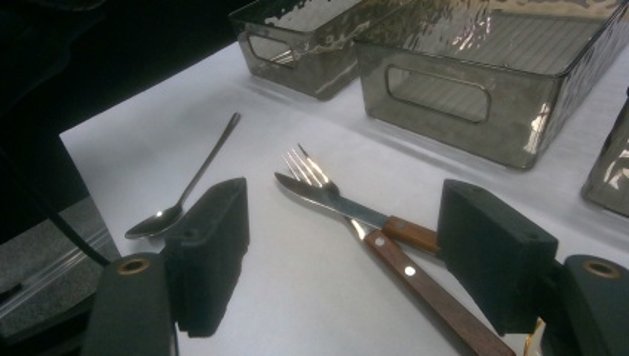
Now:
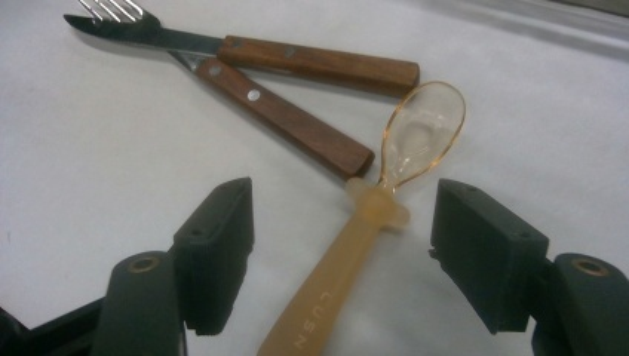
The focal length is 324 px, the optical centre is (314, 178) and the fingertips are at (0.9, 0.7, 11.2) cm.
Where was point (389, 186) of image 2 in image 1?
out of view
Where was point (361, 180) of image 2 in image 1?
out of view
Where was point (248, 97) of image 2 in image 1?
[405, 271]
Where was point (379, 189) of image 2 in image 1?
out of view
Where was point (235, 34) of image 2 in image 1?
[397, 216]
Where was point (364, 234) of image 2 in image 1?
out of view
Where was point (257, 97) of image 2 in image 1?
[412, 273]
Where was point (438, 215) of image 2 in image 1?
out of view
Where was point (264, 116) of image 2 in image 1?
[417, 292]
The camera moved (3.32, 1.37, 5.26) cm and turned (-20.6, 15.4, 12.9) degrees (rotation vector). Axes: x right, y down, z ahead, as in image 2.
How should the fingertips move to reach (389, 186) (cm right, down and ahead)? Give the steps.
Same point in image 1: out of view, so can't triangulate
Depth ≈ 12.8 cm
Right of the camera = (x − centre x) × depth ÷ focal length = (389 − 314) × 12.8 ÷ 324 = 3.0 cm
Down from the camera = (y − centre y) × depth ÷ focal length = (186 − 178) × 12.8 ÷ 324 = 0.3 cm
From the fingertips = (right, down, depth) − fingertips = (3.0, 0.3, 12.8) − (0.9, 0.7, 11.2) = (2.1, -0.4, 1.6) cm
Between the fingers? no
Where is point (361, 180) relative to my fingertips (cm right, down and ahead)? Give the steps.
Same point in image 1: out of view, so can't triangulate
Depth ≈ 12.8 cm
Right of the camera = (x − centre x) × depth ÷ focal length = (361 − 314) × 12.8 ÷ 324 = 1.9 cm
Down from the camera = (y − centre y) × depth ÷ focal length = (180 − 178) × 12.8 ÷ 324 = 0.1 cm
From the fingertips = (right, down, depth) − fingertips = (1.9, 0.1, 12.8) − (0.9, 0.7, 11.2) = (1.0, -0.6, 1.6) cm
Between the fingers? no
